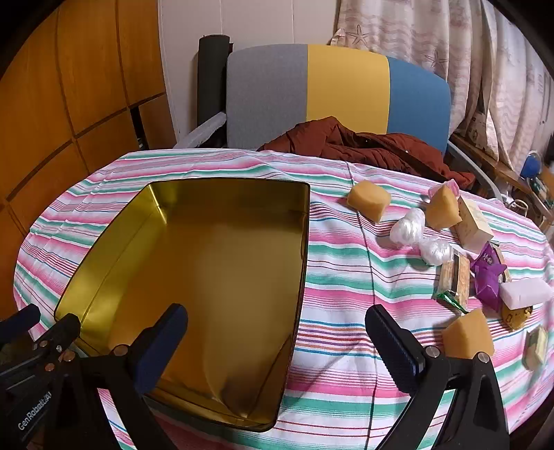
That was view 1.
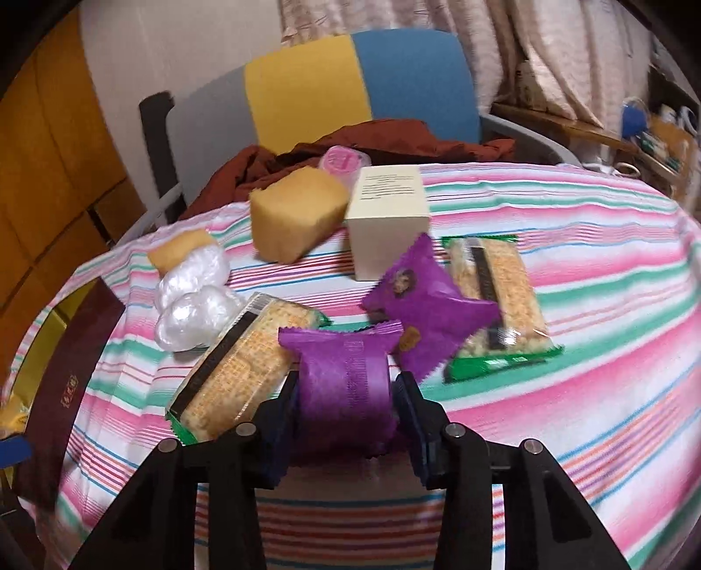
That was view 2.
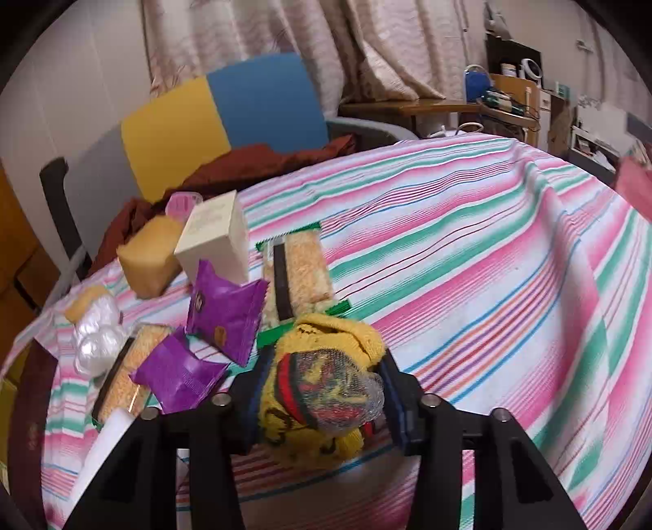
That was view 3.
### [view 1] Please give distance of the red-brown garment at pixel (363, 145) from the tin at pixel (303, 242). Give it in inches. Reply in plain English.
Approximately 19.6 inches.

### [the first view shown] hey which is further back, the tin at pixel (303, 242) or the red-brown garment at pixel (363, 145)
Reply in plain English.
The red-brown garment is deeper.

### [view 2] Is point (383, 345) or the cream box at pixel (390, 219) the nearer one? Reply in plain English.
The nearer one is point (383, 345).

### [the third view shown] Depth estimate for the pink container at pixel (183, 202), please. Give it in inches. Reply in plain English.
Depth: 9.6 inches.

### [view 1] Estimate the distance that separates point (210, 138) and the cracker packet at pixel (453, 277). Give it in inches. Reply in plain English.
Somewhere around 43.0 inches.

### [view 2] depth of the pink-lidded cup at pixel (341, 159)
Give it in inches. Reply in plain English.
It's 8.5 inches away.

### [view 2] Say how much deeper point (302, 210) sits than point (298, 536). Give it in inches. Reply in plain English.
Point (302, 210) is 4.0 inches farther back.

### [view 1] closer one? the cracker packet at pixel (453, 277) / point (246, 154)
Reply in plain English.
The cracker packet at pixel (453, 277) is closest.

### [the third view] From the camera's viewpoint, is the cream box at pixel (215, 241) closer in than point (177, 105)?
yes

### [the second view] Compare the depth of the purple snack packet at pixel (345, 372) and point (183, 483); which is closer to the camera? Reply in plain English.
point (183, 483)

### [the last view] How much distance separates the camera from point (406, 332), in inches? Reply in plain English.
5.7 inches, roughly.

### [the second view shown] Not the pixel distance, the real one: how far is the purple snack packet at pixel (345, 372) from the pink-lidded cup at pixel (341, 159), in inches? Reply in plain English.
approx 7.6 inches

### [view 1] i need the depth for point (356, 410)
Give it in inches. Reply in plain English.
Approximately 5.1 inches.

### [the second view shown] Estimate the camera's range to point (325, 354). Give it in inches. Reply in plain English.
I'd say 4.4 inches.

